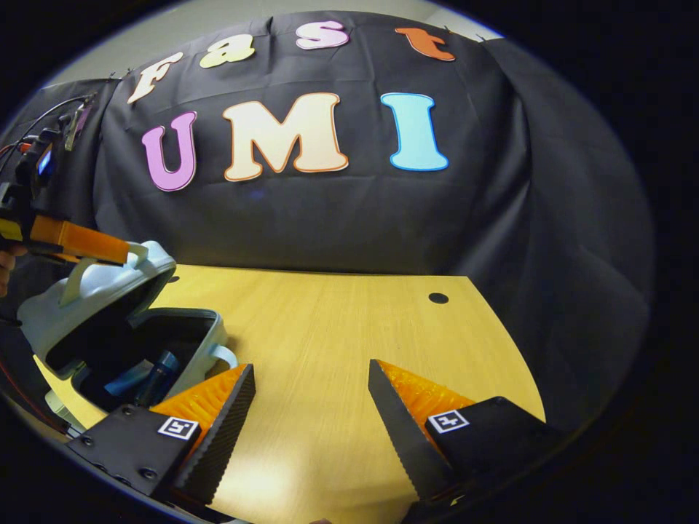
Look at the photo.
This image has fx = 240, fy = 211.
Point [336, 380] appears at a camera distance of 34.8 cm.
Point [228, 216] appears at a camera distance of 67.0 cm.
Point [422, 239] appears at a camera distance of 71.2 cm.
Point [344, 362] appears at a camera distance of 39.2 cm.
